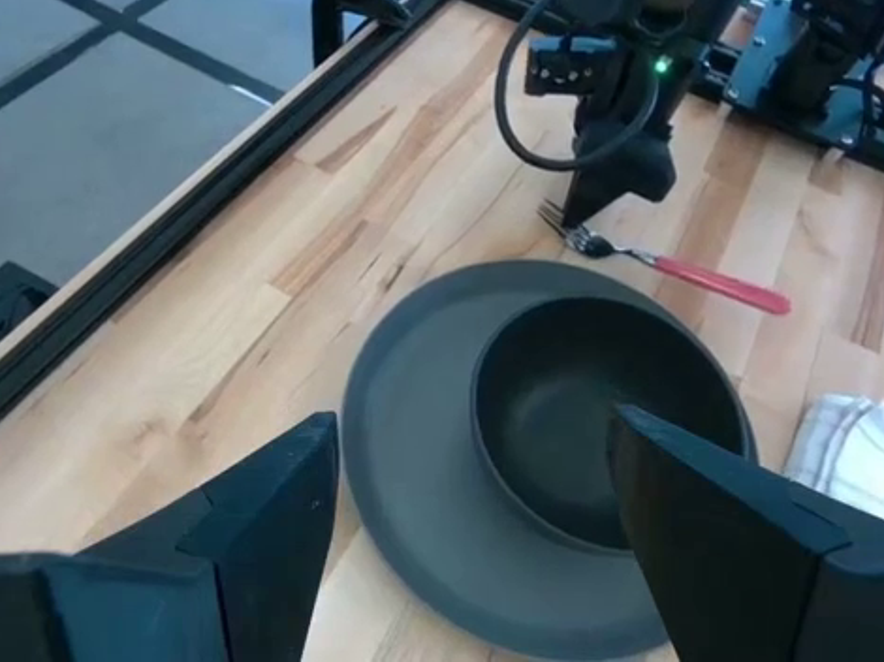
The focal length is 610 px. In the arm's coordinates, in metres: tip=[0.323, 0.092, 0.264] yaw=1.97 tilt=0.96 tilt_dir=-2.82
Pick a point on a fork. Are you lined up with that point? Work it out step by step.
Fork: at (585, 241)
Spot straight below the gripper: (383, 647)
Offset right in the picture ≈ 0.152 m
Offset up in the picture ≈ 0.290 m
Picture right, in the arm's axes = (cos(yaw), sin(yaw)) = (cos(1.97), sin(1.97)) = (-0.389, 0.921)
Picture up, in the arm's axes = (-sin(yaw), cos(yaw)) = (-0.921, -0.389)
Move = offset right × picture right + offset up × picture up = 0.152 × (-0.389, 0.921) + 0.290 × (-0.921, -0.389) = (-0.326, 0.027) m
Goal = tip + move = (0.323, 0.092) + (-0.326, 0.027) = (-0.003, 0.119) m
Distance to move = √((-0.326)² + 0.027²) = 0.327 m
Lined up (within 0.02 m)? 0.327 ≥ 0.02, so no
